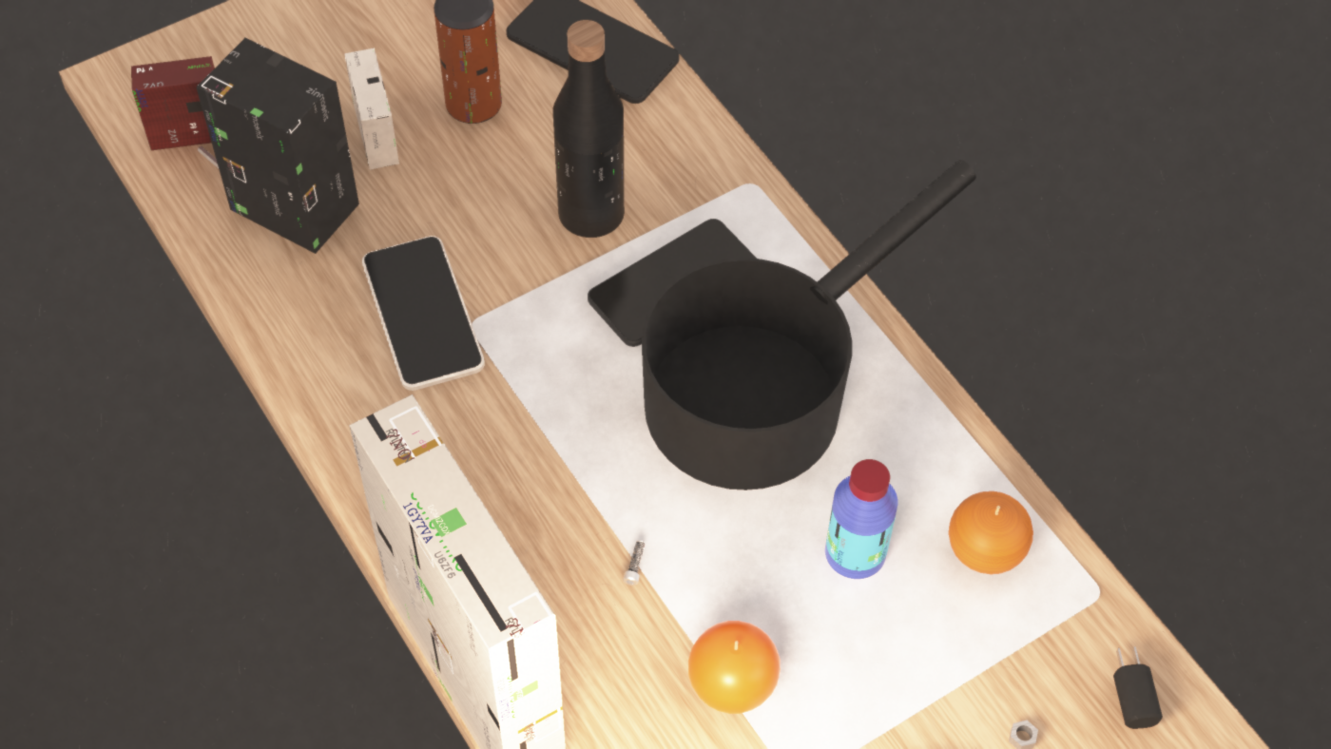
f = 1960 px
The depth of the plug at (1137, 694) is 1.49 m.
Along the camera's viewing axis, the spot at (476, 162) is 1.81 m out.
The box at (459, 584) appears at a camera distance of 1.28 m.
In camera coordinates, the bottle at (861, 521) has a depth of 1.50 m.
Comparing the spot at (1082, 485) with the spot at (362, 390), the object at greater depth is the spot at (1082, 485).
Seen from the camera, of the spot at (515, 745) and the spot at (946, 289) the further one is the spot at (946, 289).
Measured from the camera, the spot at (298, 211) is 1.70 m away.
The distance separating the box at (459, 584) and the plug at (1137, 694) is roughly 0.55 m.
